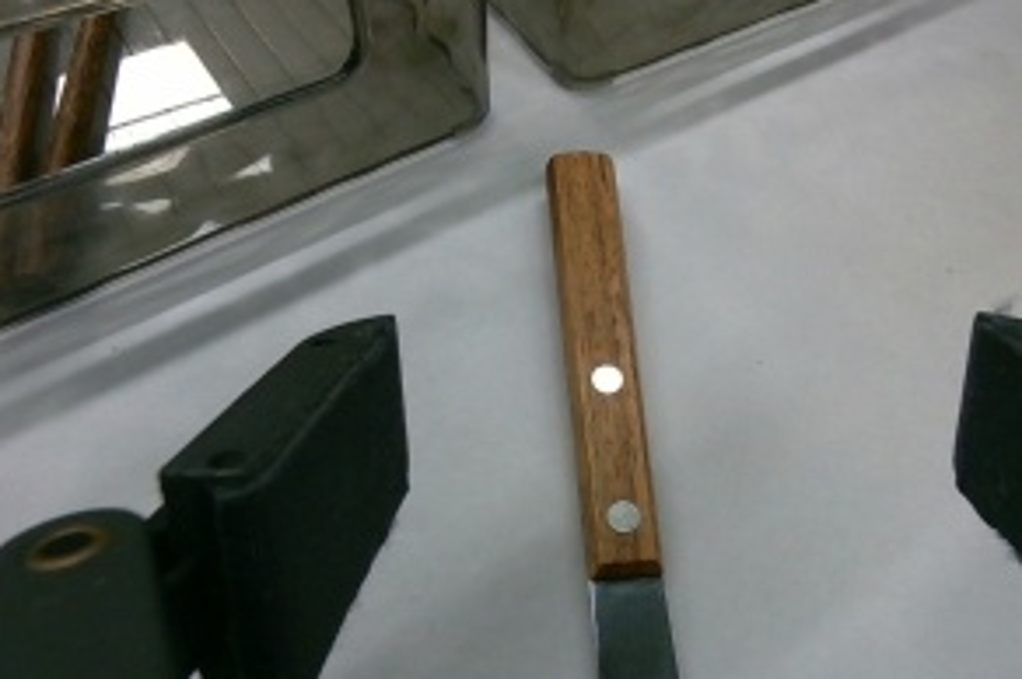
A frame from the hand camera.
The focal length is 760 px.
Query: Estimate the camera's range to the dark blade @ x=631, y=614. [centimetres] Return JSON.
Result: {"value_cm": 13.3}
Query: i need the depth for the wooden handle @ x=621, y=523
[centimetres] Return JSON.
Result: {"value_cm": 13.5}
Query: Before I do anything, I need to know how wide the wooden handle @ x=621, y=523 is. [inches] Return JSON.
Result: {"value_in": 0.5}
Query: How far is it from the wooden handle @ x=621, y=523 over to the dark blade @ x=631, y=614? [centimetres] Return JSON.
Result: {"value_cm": 1.6}
